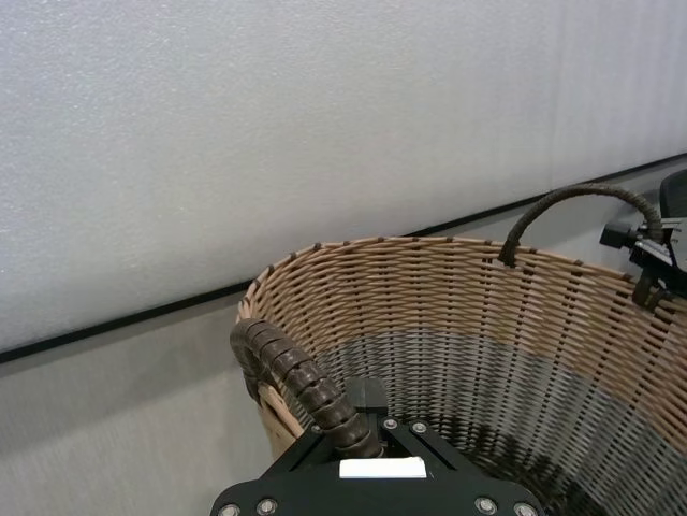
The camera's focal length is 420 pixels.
The distance between the lens and the spot at (108, 300) is 44.4 centimeters.
Along the camera's viewing axis, the spot at (571, 306) is 40.5 centimeters out.
The spot at (620, 82) has a depth from the camera of 86.8 centimeters.
In this image, the depth of the spot at (560, 324) is roughly 41.1 centimeters.
The distance from the camera to the spot at (494, 56) is 65.2 centimeters.
The distance between the lens and the spot at (636, 498) is 35.5 centimeters.
Along the camera's viewing axis, the spot at (66, 220) is 40.6 centimeters out.
